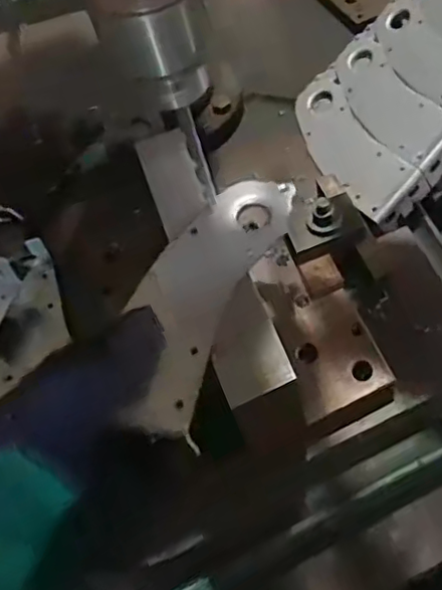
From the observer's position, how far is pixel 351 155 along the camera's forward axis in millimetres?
537

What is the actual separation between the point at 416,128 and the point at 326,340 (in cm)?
21.5

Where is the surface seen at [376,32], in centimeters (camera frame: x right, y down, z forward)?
(16.2, -27.6, 57.1)

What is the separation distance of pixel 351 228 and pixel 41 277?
0.867 ft

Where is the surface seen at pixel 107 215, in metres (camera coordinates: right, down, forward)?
(-0.098, -0.076, 0.562)

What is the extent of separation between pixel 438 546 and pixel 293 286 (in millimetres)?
219

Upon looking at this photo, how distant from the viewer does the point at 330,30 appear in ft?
2.341

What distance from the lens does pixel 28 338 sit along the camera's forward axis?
0.516 meters

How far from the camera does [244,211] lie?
0.402 m

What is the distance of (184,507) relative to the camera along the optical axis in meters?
0.476

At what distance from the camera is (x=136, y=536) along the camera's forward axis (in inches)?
18.30

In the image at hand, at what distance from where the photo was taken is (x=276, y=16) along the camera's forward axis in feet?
2.424

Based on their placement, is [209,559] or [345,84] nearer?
[209,559]

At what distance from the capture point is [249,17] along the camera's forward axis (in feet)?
2.429

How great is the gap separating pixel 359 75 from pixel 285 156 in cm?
11.4

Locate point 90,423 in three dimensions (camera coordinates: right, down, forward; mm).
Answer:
(-64, 63, 351)

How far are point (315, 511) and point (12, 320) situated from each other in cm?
27.8

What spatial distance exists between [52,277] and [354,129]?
0.300 m

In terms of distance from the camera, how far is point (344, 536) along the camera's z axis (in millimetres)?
461
